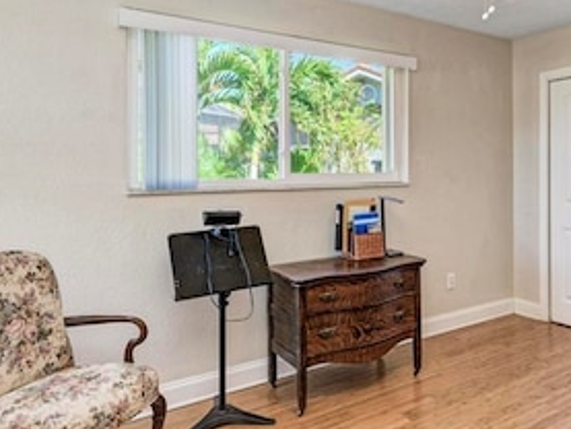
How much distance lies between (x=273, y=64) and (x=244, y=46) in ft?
0.71

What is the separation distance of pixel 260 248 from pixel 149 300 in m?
0.62

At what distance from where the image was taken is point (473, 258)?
397 cm

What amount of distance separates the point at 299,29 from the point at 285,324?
1766 mm

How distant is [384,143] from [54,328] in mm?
2263

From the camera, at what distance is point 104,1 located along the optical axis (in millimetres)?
2699

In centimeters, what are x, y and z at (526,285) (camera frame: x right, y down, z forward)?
(205, 60, 410)

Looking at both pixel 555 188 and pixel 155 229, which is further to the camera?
pixel 555 188

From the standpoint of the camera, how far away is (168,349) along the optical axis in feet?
9.83

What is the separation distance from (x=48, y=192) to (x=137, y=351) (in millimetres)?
917

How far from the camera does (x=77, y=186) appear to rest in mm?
2729

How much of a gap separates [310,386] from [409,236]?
1.24m

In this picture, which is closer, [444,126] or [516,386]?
[516,386]

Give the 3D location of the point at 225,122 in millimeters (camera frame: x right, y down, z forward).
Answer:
(-311, -546, 3080)

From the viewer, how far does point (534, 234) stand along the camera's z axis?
3987 mm

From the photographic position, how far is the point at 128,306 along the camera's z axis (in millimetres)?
2868

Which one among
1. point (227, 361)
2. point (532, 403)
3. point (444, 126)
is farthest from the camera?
point (444, 126)

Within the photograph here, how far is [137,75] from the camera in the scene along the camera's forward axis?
281 cm

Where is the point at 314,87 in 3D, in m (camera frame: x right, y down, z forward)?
(0.22, -0.84, 3.33)

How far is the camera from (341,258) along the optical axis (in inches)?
129

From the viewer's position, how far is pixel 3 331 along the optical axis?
2289mm

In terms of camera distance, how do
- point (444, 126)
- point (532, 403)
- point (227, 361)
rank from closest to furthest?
point (532, 403) → point (227, 361) → point (444, 126)

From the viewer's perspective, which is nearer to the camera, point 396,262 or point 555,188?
point 396,262
